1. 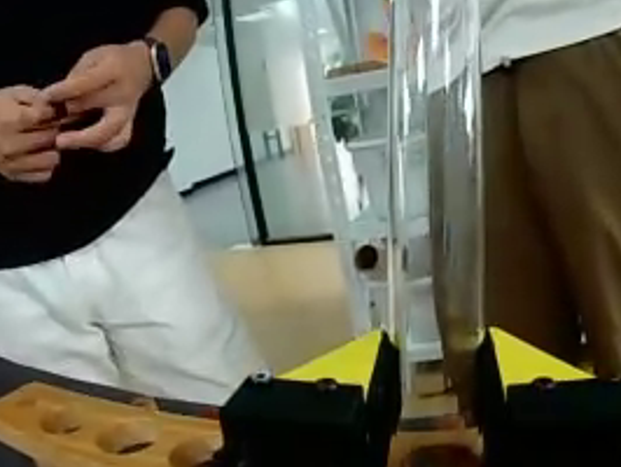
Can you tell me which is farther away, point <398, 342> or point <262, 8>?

Point <262, 8>.

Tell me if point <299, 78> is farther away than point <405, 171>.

Yes.

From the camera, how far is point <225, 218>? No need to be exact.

386 centimeters.

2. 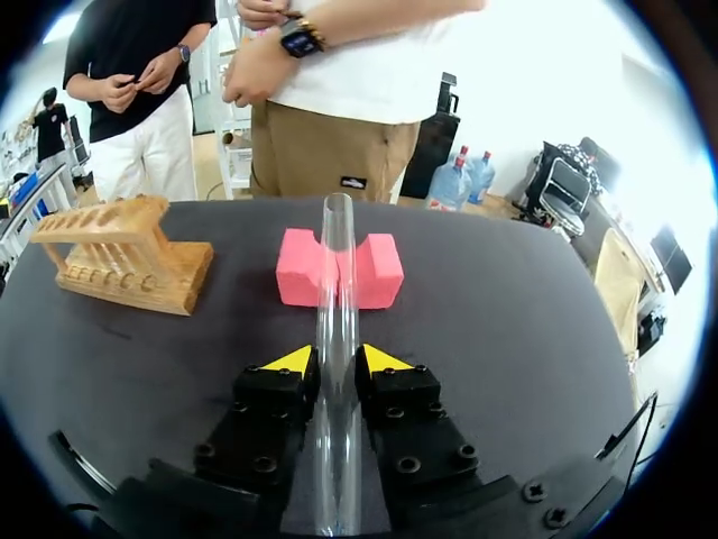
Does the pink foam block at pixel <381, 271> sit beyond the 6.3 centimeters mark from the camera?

Yes.

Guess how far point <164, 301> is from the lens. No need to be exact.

14 centimeters.

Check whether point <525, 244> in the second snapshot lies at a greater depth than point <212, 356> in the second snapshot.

Yes.

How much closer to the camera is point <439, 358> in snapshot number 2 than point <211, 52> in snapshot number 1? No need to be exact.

333 centimeters.

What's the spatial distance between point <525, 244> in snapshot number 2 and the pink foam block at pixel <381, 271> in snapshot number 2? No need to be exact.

26 centimeters.

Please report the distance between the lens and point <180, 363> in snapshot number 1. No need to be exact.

62 centimeters.

